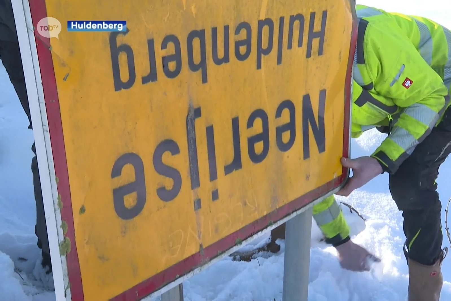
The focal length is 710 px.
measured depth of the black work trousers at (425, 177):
273 cm
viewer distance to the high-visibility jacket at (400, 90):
245 cm
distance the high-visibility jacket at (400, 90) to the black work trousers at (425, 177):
44 cm
